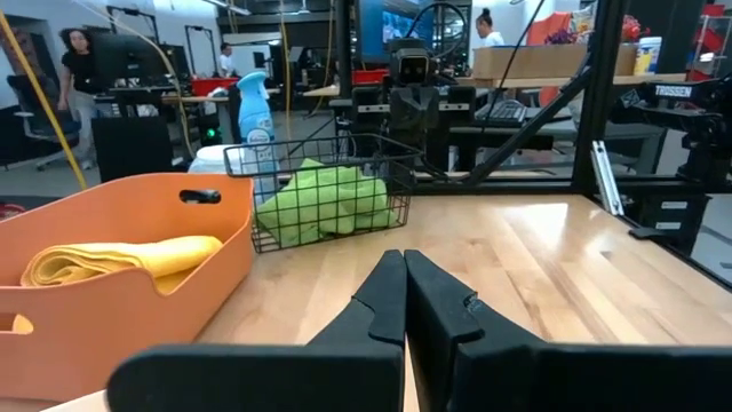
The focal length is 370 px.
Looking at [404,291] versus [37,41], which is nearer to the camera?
[404,291]

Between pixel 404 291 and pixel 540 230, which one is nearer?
pixel 404 291

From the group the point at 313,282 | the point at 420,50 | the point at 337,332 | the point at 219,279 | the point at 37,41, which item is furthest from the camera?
the point at 37,41

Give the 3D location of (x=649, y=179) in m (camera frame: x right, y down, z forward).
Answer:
(0.579, -0.064, 0.757)

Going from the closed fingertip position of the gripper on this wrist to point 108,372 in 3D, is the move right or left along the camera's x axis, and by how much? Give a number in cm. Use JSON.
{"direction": "left", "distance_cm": 20.5}

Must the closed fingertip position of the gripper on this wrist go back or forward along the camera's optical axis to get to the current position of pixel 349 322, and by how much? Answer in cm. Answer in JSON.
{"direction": "back", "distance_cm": 4.4}

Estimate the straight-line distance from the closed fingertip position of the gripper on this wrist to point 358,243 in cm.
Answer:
46.1

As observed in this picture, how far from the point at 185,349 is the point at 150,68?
4713mm

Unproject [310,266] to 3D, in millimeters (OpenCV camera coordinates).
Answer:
(-80, 76, 507)

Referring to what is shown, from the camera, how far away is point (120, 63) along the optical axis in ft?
12.234

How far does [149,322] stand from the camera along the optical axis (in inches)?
11.07

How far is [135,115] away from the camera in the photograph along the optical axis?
3745 mm

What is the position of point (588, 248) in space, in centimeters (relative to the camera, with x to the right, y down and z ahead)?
(31.1, 5.5, 52.2)

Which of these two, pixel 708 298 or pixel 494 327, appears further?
pixel 708 298

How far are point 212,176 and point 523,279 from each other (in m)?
0.416

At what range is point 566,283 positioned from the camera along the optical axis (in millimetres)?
441

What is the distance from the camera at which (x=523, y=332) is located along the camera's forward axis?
0.063m

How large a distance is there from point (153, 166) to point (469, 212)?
3870 mm

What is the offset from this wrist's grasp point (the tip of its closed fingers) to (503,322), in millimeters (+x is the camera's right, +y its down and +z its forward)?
(14, 1, -44)

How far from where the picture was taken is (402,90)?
566 millimetres

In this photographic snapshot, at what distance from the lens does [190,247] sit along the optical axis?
1.327 ft

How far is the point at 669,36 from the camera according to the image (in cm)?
219.9

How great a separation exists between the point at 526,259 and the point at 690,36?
264.4cm

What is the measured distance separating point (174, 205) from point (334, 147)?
31.7cm

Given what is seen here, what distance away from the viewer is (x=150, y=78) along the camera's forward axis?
388.6 centimetres

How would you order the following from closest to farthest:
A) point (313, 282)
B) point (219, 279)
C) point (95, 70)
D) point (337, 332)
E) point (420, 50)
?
point (337, 332) → point (219, 279) → point (313, 282) → point (420, 50) → point (95, 70)
